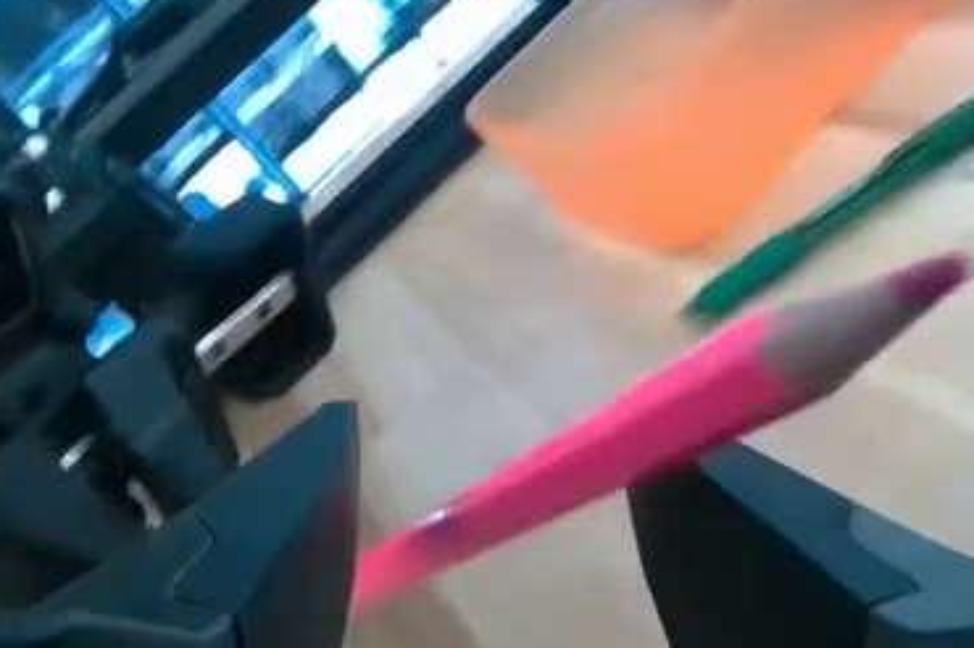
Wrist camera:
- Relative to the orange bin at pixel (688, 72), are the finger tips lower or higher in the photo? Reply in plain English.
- The finger tips are lower in the photo.
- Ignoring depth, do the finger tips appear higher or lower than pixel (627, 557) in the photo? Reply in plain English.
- The finger tips are higher in the photo.
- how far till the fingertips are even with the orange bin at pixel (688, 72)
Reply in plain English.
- The along-axis distance from the fingertips to the orange bin at pixel (688, 72) works out to 21.7 centimetres.
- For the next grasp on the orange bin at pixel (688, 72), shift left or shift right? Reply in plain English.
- To grasp the orange bin at pixel (688, 72), the jaws have to slide right.
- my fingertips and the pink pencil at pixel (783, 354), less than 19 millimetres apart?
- No.
